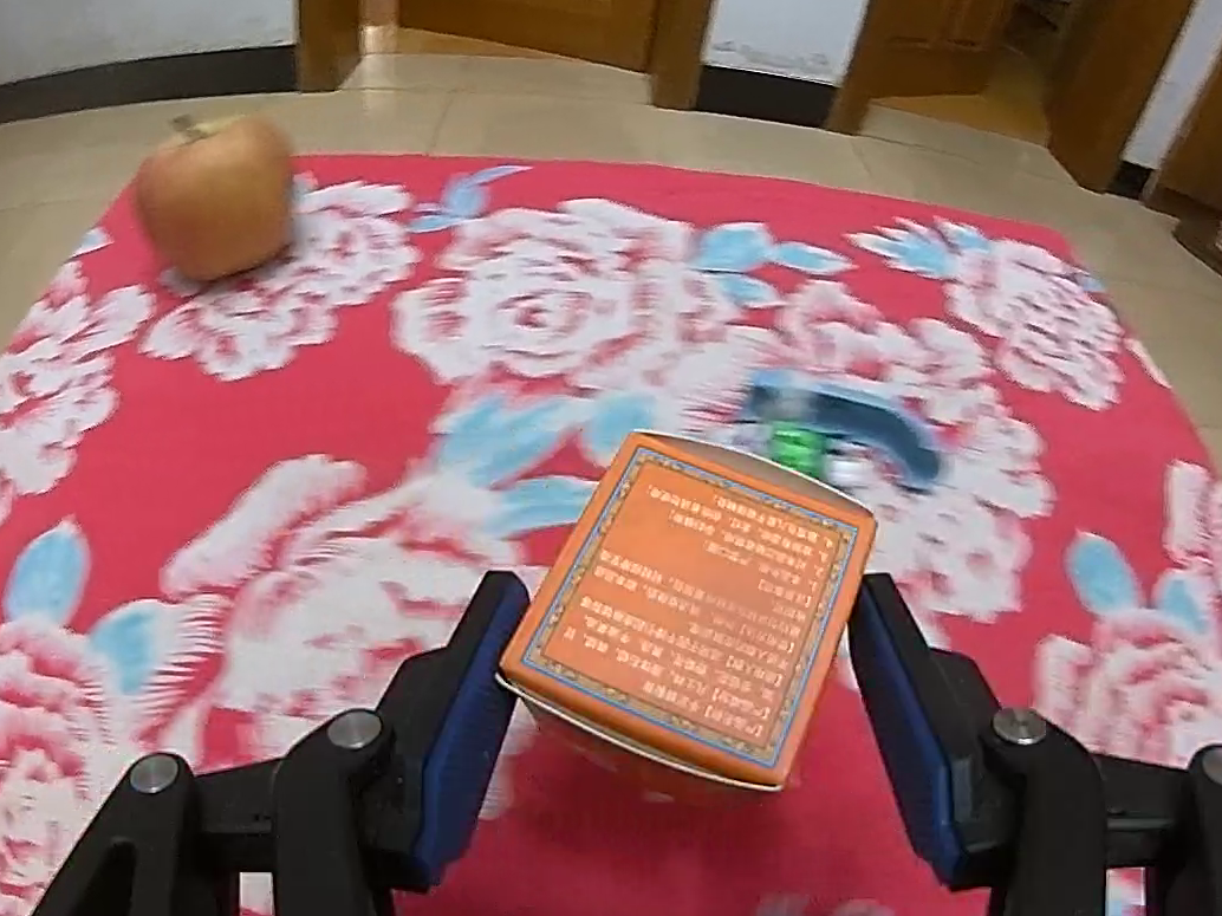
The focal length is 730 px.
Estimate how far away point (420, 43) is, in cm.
175.1
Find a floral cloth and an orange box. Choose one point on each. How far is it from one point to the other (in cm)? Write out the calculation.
Floral cloth: pixel (196, 518), depth ≈ 18.0 cm
Orange box: pixel (682, 630), depth ≈ 9.9 cm
Difference in the image plane ≈ 14.9 cm
Depth difference = 18.0 - 9.9 = 8.1 cm
Distance = sqrt(difference in the image plane^2 + depth difference^2) = sqrt(14.9^2 + 8.1^2) = 17.0 cm
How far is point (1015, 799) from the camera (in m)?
0.067
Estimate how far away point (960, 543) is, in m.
0.232
